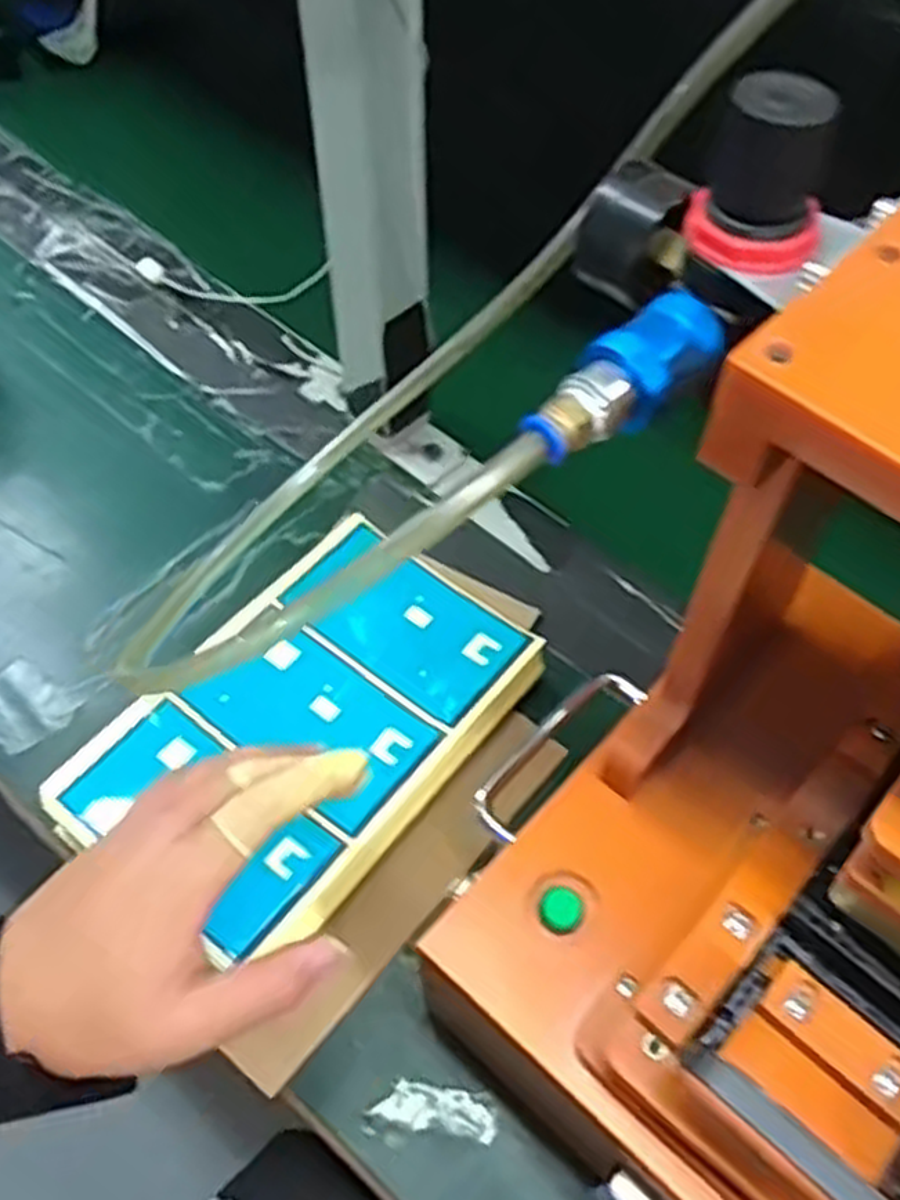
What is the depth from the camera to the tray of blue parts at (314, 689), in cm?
52.7
